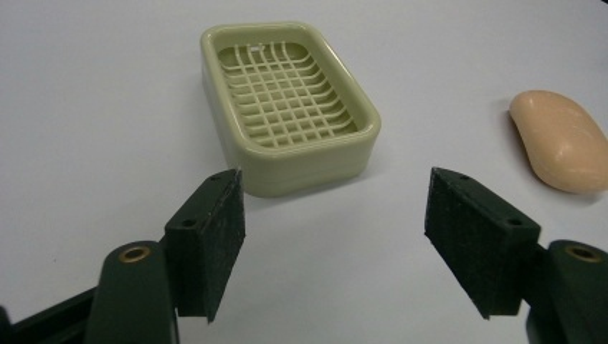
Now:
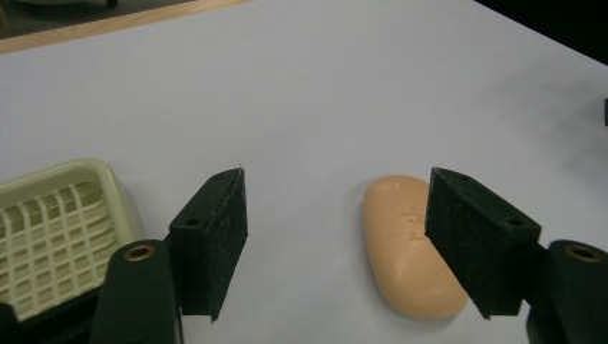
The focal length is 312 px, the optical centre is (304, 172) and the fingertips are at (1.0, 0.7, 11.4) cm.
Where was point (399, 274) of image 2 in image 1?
[560, 153]
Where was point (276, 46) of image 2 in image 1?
out of view
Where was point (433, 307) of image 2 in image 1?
[584, 183]
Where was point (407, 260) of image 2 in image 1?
[572, 143]
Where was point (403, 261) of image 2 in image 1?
[567, 144]
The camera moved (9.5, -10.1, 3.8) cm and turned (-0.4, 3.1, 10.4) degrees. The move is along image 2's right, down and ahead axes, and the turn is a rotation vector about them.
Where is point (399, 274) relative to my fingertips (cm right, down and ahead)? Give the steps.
Match in image 1: (560, 153)
Lens distortion: small
Corrected for the turn = (560, 153) rotated by (0.4, -3.1, -10.4) degrees = (526, 109)
Disparity in y = 109 - 274 = -165 px
Pixels from centre = 109 - 172 = -63 px
Depth = (focal length × move down - pixels from centre × move ahead) / disparity = (312 × (-10.1) - (-63) × 3.8) / (-165) = (-3151.2 - (-239.4)) / (-165) = -2911.8 / (-165) = 17.6 cm
Right of the camera = (x - centre x) × depth / focal length = (399 - 304) × 17.6 / 312 = 5.4 cm
Down from the camera = (y - centre y) × depth / focal length = (274 - 172) × 17.6 / 312 = 5.8 cm
From the fingertips = (right, down, depth) - fingertips = (5.4, 5.8, 17.6) - (1.0, 0.7, 11.4) = (4.4, 5.1, 6.2) cm
Would closing now pinch that exact spot? no
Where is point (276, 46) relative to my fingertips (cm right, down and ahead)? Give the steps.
Match in image 1: out of view, so can't triangulate
Estimated depth ≈ 33.3 cm
Right of the camera = (x - centre x) × depth / focal length = (276 - 304) × 33.3 / 312 = -3.0 cm
Down from the camera = (y - centre y) × depth / focal length = (46 - 172) × 33.3 / 312 = -13.4 cm
From the fingertips = (right, down, depth) - fingertips = (-3.0, -13.4, 33.3) - (1.0, 0.7, 11.4) = (-4.0, -14.1, 21.9) cm
Would closing now pinch that exact spot? no
